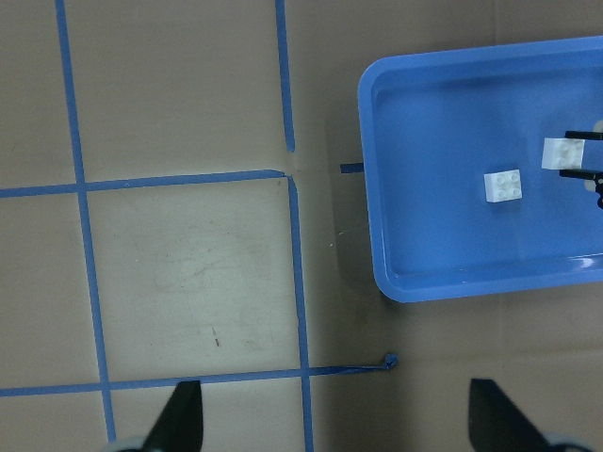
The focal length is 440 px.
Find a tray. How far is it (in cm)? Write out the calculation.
Pixel: (453, 117)
Opposite edges: (478, 48), (500, 291)
Span in the image = √((500 - 478)² + (291 - 48)²) = 244 px
Real span ≈ 26.5 cm
Distance = focal length × real span / span in the image = 440 × 26.5 / 244 = 47.8 cm
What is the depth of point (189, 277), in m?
0.51
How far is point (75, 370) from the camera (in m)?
0.52
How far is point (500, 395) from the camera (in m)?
0.13
